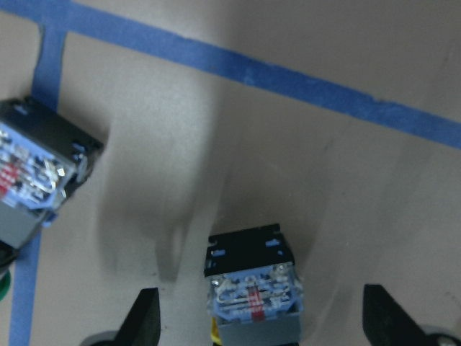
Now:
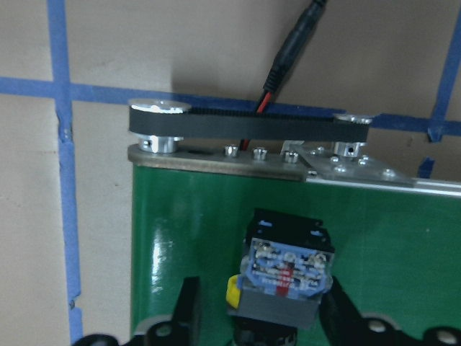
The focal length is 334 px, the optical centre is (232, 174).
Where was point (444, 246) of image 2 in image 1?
out of view
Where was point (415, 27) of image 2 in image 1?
out of view
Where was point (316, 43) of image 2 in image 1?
out of view
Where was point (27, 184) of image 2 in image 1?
out of view
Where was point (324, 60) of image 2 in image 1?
out of view
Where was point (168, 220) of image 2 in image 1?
out of view
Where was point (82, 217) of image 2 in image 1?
out of view
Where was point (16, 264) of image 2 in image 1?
out of view
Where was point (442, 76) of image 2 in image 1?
out of view
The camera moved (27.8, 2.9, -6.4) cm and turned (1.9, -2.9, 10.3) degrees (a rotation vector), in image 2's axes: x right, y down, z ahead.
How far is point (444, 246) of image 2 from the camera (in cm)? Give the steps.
In image 1: out of view, so can't triangulate
Depth by eye ≈ 17.0 cm
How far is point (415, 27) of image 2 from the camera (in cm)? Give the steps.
In image 1: out of view, so can't triangulate
Depth by eye ≈ 20.1 cm
